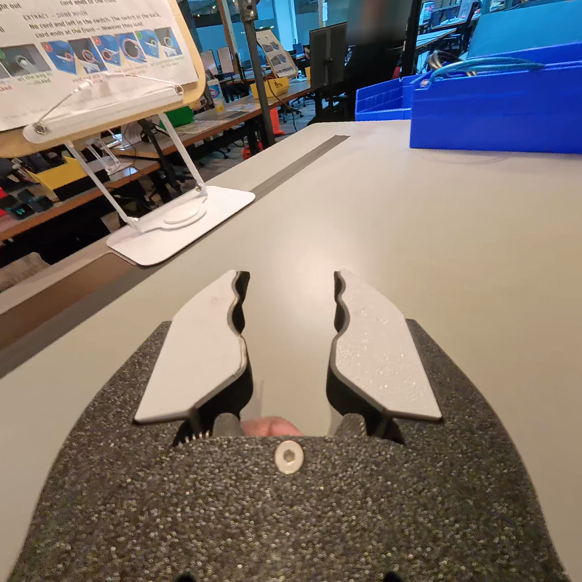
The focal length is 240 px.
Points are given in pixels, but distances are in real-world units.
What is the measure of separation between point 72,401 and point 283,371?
7.16 inches

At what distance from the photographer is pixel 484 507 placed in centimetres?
4.6

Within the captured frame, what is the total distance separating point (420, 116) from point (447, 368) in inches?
20.61

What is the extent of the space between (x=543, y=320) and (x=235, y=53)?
5268 millimetres

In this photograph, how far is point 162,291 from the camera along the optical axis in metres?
0.293

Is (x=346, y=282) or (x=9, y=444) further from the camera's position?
(x=9, y=444)

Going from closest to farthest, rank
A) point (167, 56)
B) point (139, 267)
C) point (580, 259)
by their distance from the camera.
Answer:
1. point (580, 259)
2. point (139, 267)
3. point (167, 56)

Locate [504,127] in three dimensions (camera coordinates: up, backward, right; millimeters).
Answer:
(256, -381, 333)

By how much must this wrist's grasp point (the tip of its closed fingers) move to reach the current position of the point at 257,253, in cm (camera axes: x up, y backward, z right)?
(3.8, -17.2, -4.2)

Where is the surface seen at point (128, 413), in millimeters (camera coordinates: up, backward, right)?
(-31, -61, -41)

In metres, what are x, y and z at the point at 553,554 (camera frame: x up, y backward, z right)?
(-0.045, -0.041, 0.044)

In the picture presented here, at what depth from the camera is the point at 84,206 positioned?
1292 mm

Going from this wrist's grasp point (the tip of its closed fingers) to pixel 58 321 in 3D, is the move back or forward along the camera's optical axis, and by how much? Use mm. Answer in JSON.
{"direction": "forward", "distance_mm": 141}

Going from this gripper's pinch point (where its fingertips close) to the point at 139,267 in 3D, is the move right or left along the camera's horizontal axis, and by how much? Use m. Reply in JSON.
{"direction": "left", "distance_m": 0.210}

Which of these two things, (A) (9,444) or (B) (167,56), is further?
(B) (167,56)

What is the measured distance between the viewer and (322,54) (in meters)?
1.597

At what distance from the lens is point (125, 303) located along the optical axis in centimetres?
28.9

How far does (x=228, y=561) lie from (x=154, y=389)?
0.140 feet

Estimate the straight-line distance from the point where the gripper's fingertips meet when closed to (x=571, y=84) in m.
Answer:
0.474

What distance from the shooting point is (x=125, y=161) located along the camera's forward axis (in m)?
1.544

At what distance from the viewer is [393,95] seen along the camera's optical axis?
78.6 cm

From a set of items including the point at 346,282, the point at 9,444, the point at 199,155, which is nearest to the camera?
the point at 346,282

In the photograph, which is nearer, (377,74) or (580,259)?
(580,259)

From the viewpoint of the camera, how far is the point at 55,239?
1259mm

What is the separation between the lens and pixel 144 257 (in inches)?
13.72

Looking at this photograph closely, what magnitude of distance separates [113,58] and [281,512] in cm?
50.7

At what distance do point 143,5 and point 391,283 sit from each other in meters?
0.496
